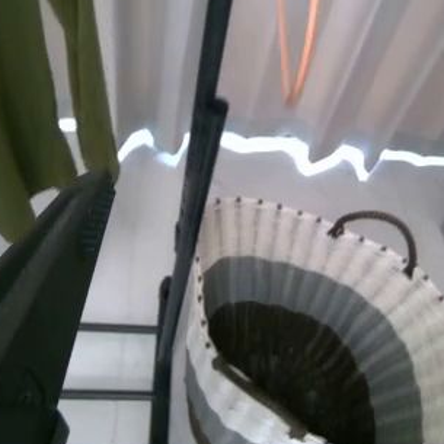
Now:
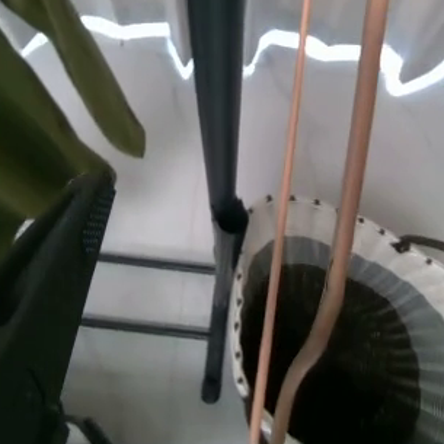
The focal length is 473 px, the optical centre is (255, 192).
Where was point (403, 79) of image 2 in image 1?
[312, 159]
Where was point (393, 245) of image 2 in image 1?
[329, 232]
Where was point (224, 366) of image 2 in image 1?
[172, 421]
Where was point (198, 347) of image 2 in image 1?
[143, 408]
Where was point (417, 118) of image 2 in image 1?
[326, 192]
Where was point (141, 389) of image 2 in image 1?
out of view
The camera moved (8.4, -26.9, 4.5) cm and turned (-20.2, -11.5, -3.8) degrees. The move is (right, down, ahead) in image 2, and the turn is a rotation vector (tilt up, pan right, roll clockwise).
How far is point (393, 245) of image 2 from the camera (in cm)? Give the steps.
Same point in image 1: (329, 232)
Lens distortion: small
With the camera's turn undone = (329, 232) rotated by (20.2, 11.5, 3.8) degrees = (439, 68)
Parallax in y = 68 − 245 = -177 px
Pixels from centre = 68 − 192 = -124 px
Depth = (focal length × move down − pixels from centre × move ahead) ÷ parallax = (473 × (-26.9) − (-124) × 4.5) ÷ (-177) = (-12723.7 − (-558)) ÷ (-177) = -12165.7 ÷ (-177) = 68.7 cm
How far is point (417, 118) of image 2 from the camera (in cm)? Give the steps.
Same point in image 1: (326, 192)
Lens distortion: small
With the camera's turn undone = (326, 192) rotated by (20.2, 11.5, 3.8) degrees = (443, 22)
Parallax in y = 22 − 118 = -96 px
Pixels from centre = 22 − 192 = -170 px
Depth = (focal length × move down − pixels from centre × move ahead) ÷ parallax = (473 × (-26.9) − (-170) × 4.5) ÷ (-96) = (-12723.7 − (-765)) ÷ (-96) = -11958.7 ÷ (-96) = 124.6 cm
